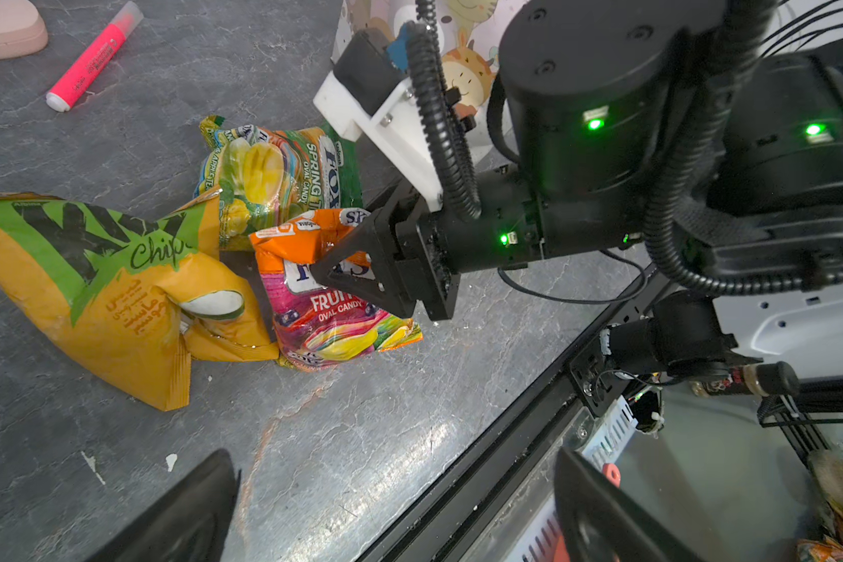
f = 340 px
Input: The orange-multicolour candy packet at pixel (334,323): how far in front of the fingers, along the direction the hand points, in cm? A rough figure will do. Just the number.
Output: 14
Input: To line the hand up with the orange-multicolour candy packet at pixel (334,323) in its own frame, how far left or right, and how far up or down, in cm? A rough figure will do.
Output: 4 to the left and 5 down
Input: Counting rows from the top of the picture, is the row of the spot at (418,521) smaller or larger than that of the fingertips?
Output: larger
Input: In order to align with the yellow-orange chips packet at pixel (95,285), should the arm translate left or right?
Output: left
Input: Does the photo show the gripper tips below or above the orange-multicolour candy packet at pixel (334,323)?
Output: below
